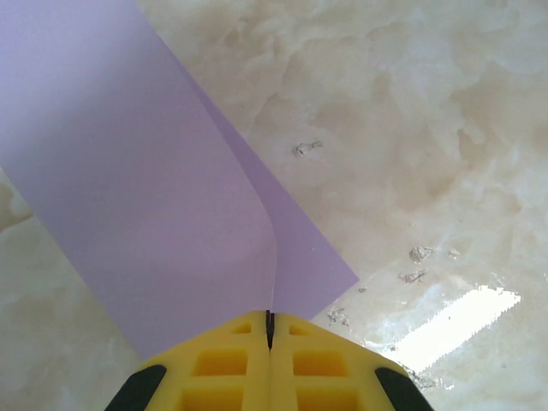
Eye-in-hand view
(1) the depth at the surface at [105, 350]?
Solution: 15.6 centimetres
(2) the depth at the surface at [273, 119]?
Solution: 16.3 centimetres
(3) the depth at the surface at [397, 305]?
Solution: 15.0 centimetres
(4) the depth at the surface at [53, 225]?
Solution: 16.4 centimetres
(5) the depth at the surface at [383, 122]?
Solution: 15.9 centimetres
